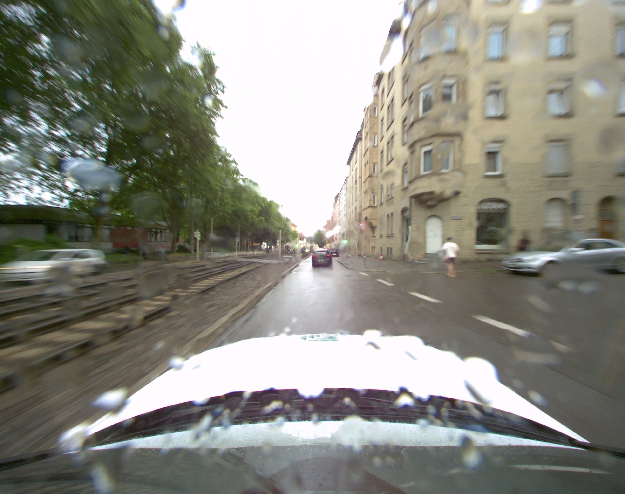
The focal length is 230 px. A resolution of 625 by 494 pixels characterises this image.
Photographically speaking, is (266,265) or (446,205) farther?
(266,265)

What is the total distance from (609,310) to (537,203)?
1166cm

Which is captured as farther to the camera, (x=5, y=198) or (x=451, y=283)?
(x=5, y=198)

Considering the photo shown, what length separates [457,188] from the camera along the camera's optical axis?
1339 cm

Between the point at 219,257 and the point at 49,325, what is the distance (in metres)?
26.4

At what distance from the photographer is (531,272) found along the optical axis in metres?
9.32

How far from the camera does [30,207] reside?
22285mm

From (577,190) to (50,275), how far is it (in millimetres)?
27642

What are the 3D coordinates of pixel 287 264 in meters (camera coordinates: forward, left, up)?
(20.62, 2.60, -1.68)

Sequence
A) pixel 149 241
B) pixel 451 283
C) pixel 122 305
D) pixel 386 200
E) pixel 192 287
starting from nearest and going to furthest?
pixel 122 305 → pixel 451 283 → pixel 192 287 → pixel 386 200 → pixel 149 241

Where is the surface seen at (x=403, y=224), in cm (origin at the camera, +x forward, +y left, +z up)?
(1887, -699, 171)

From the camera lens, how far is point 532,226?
13.7m

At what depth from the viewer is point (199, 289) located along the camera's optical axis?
9.60 m

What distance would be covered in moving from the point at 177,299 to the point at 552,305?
33.8 feet

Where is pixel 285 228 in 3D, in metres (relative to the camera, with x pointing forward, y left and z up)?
(74.98, 10.19, 5.50)

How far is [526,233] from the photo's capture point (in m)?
12.7

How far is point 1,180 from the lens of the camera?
22301 millimetres

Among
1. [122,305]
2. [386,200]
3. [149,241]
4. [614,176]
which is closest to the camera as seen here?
[122,305]

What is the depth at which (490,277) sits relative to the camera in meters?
9.62

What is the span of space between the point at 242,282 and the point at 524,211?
53.5 ft

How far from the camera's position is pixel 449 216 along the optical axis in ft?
46.1

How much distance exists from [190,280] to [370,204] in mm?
20175

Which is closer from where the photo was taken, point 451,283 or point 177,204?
point 451,283
